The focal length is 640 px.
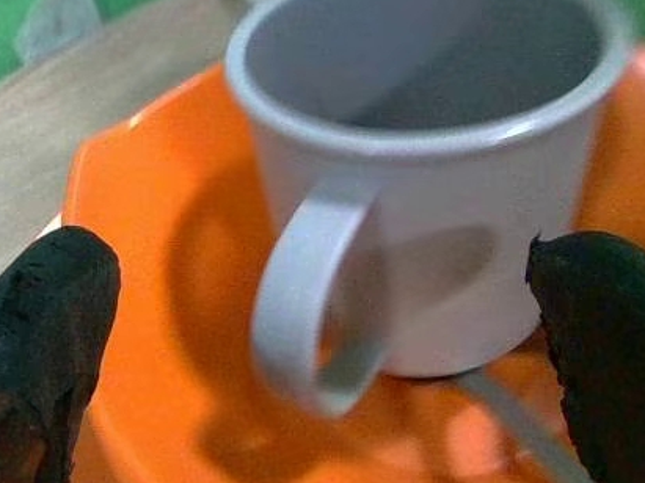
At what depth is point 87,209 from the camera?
0.526ft

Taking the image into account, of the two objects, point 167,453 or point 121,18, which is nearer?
point 167,453

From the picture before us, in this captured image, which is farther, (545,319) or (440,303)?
(440,303)

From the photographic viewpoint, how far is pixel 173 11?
0.316 metres

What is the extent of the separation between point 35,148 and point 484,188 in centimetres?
21.4

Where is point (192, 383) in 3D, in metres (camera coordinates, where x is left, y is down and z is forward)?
(0.032, 0.035, 0.156)

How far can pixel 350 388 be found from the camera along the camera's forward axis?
0.490 ft

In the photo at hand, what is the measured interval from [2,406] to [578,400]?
7.2 centimetres

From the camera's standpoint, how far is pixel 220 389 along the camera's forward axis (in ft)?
0.528

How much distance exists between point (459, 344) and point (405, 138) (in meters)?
0.065

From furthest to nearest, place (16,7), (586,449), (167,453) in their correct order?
(16,7) > (167,453) > (586,449)

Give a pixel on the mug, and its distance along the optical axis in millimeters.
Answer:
[438,151], 119 millimeters

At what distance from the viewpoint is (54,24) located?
281mm

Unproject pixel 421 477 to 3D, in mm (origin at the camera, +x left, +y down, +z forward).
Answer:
(-25, 60, 168)

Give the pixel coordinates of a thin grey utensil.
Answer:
(546,439)

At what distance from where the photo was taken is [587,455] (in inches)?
3.47

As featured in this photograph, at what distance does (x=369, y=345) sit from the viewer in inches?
6.29

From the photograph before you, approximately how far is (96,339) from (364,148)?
0.198ft

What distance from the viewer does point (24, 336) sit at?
0.223ft
